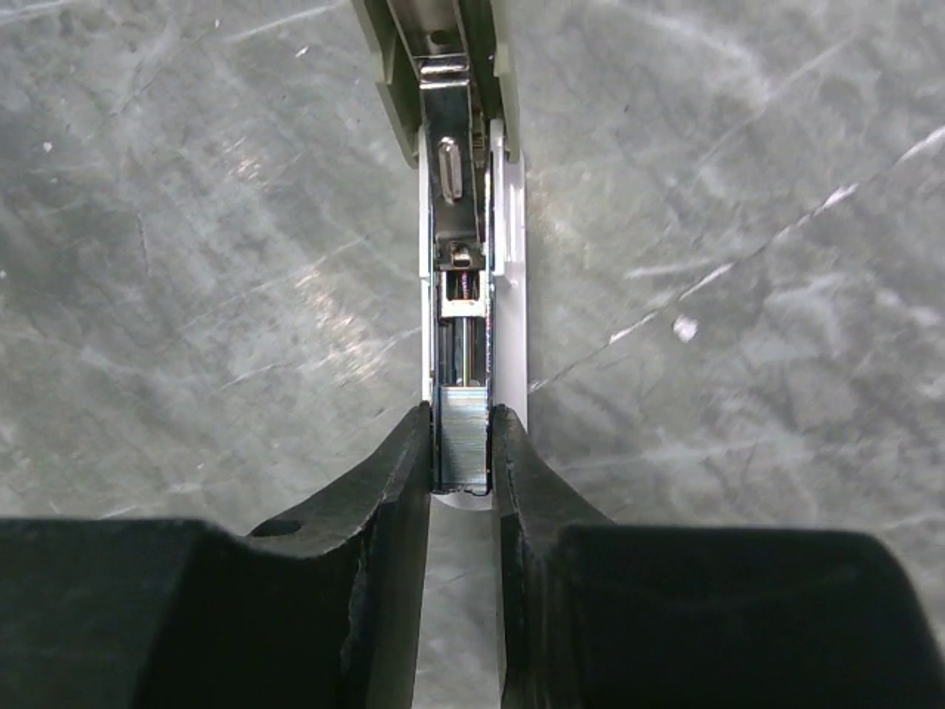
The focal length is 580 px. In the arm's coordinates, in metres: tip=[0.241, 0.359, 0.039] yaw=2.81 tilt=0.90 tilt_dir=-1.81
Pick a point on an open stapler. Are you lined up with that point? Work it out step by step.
Open stapler: at (455, 207)
Going straight down, the gripper lands at: (462, 424)
Offset right in the picture ≈ 0.001 m
Offset up in the picture ≈ 0.051 m
Picture right, in the arm's axes = (cos(yaw), sin(yaw)) = (cos(2.81), sin(2.81)) = (-0.946, 0.326)
Picture up, in the arm's axes = (-sin(yaw), cos(yaw)) = (-0.326, -0.946)
Move = offset right · picture right + offset up · picture up = 0.001 · (-0.946, 0.326) + 0.051 · (-0.326, -0.946) = (-0.018, -0.048) m
Target = tip + move = (0.241, 0.359) + (-0.018, -0.048) = (0.223, 0.311) m
Length of the move = √((-0.018)² + (-0.048)²) = 0.051 m
Lined up (within 0.02 m)? 0.051 ≥ 0.02, so no
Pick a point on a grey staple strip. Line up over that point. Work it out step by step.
Grey staple strip: at (461, 445)
Going straight down, the gripper lands at: (462, 424)
Offset right in the picture ≈ 0.001 m
Offset up in the picture ≈ -0.005 m
Picture right, in the arm's axes = (cos(yaw), sin(yaw)) = (cos(2.81), sin(2.81)) = (-0.946, 0.326)
Picture up, in the arm's axes = (-sin(yaw), cos(yaw)) = (-0.326, -0.946)
Move = offset right · picture right + offset up · picture up = 0.001 · (-0.946, 0.326) + (-0.005) · (-0.326, -0.946) = (0.001, 0.005) m
Target = tip + move = (0.241, 0.359) + (0.001, 0.005) = (0.242, 0.364) m
Length of the move = √(0.001² + 0.005²) = 0.005 m
Lined up before moving (within 0.02 m)? 0.005 < 0.02, so yes
